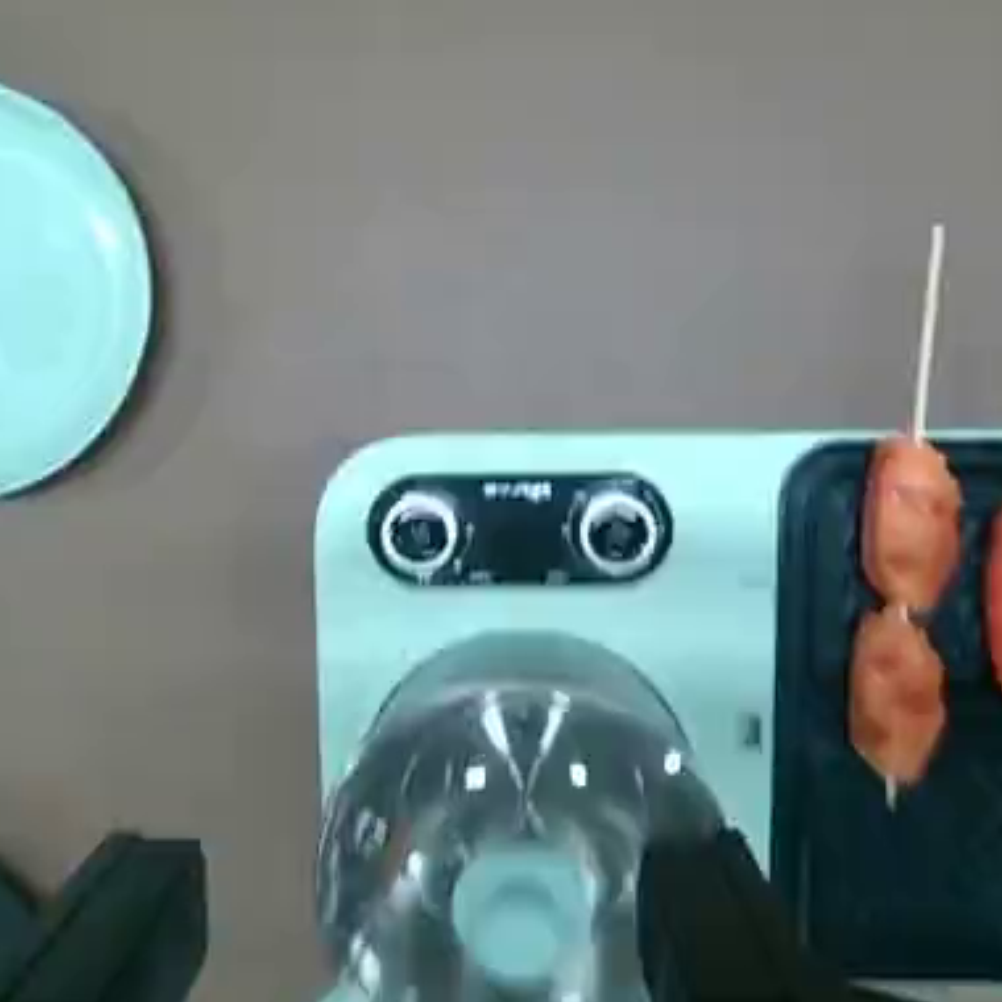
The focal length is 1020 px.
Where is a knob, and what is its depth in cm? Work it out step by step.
Position in the image: (417, 528)
Endpoints: (389, 563), (449, 503)
Size in the image = sqrt((449 - 389)^2 + (563 - 503)^2) = 85 px
Real size: about 3.7 cm
Distance from the camera = focal length * real size / size in the image = 1020 * 3.7 / 85 = 44.4 cm
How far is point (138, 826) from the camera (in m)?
0.534
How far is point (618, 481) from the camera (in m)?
0.445
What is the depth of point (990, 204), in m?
0.483
